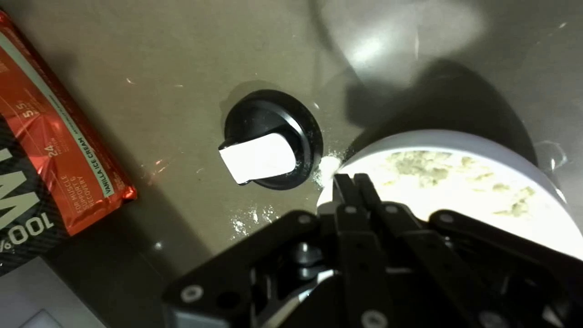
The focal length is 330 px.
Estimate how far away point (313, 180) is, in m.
0.323
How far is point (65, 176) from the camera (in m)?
0.399
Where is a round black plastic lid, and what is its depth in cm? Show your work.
Position in the image: (272, 128)
Endpoints: (224, 132), (323, 146)
Span in the image = √((323 - 224)² + (146 - 132)²) = 100 px
Real span ≈ 9.2 cm
Distance = focal length × real span / span in the image = 330 × 9.2 / 100 = 30.4 cm
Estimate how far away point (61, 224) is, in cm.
39.2
